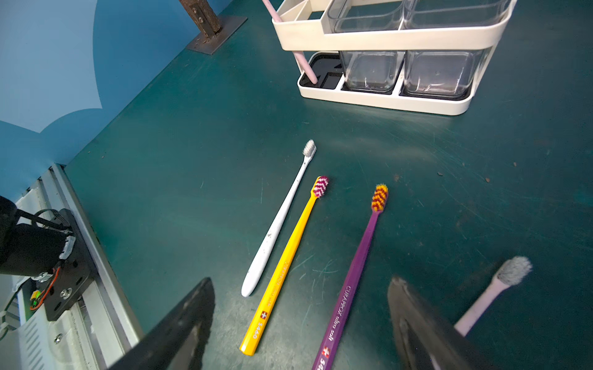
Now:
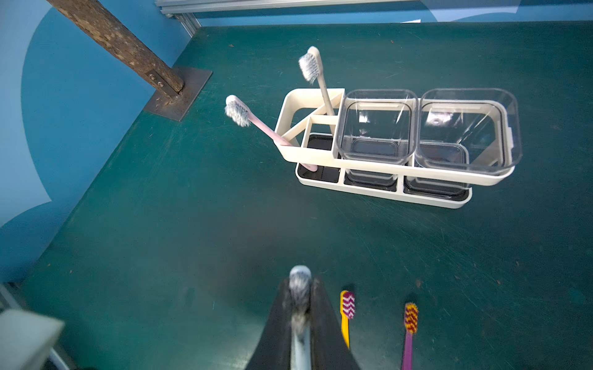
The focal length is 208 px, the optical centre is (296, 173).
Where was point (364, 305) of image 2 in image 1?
[335, 193]
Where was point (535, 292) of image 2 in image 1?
[529, 192]
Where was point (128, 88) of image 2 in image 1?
[175, 26]
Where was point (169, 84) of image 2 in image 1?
[208, 22]
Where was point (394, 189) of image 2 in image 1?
[390, 92]
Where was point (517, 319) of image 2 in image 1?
[501, 214]
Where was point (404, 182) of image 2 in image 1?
[402, 87]
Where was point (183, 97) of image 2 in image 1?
[219, 36]
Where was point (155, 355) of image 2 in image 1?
[147, 217]
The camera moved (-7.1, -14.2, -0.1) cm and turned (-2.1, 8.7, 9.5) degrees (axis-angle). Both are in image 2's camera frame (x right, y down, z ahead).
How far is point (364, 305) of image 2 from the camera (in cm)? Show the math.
Same point in image 1: (335, 193)
Lens distortion: small, but non-square pixels can throw off triangulation
Depth by eye ≈ 25.1 cm
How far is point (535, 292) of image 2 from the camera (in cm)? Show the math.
Same point in image 1: (529, 192)
Lens distortion: small, but non-square pixels can throw off triangulation
Depth by eye ≈ 21.9 cm
